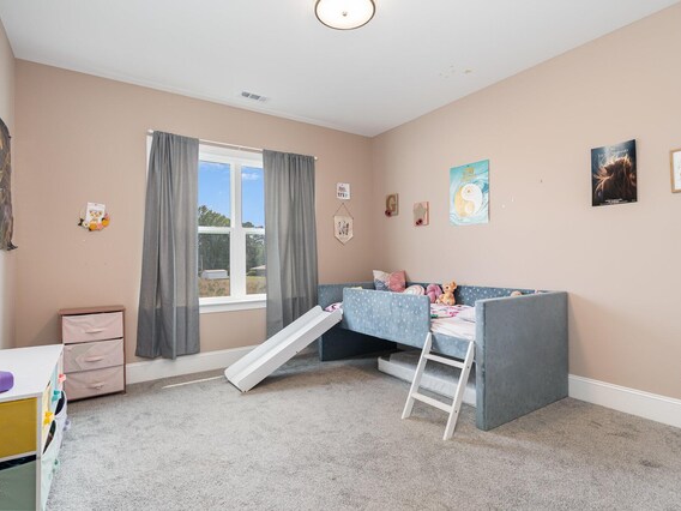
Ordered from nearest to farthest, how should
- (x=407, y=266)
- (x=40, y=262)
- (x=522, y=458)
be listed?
(x=522, y=458), (x=40, y=262), (x=407, y=266)

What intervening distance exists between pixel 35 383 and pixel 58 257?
1.70 meters

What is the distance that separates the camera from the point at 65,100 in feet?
9.96

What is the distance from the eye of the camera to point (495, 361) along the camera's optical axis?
232 centimetres

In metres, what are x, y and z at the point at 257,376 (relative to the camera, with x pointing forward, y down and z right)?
(3.04, 0.94, -0.65)

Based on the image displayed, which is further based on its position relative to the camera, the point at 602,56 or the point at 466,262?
the point at 466,262

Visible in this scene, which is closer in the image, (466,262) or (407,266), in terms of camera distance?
(466,262)

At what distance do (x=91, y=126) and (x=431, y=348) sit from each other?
3144mm

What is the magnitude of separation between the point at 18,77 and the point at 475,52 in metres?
3.36

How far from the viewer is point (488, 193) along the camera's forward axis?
3.37 metres

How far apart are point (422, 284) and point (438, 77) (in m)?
1.96

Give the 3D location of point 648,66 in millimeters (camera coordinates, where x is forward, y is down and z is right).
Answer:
(2425, -1189, 1937)

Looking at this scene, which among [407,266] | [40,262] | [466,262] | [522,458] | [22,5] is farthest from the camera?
[407,266]

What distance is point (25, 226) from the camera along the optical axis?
2896mm

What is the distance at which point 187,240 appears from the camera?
11.3 feet

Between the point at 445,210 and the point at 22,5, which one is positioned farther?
the point at 445,210

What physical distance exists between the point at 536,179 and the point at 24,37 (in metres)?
3.79

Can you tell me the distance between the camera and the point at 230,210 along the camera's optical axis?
12.7ft

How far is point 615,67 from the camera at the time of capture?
257cm

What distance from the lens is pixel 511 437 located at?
2200 millimetres

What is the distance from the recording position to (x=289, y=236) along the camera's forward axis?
4009mm

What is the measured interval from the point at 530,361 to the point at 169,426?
233cm

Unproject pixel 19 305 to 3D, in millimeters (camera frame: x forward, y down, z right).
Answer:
(2865, 364, -2348)
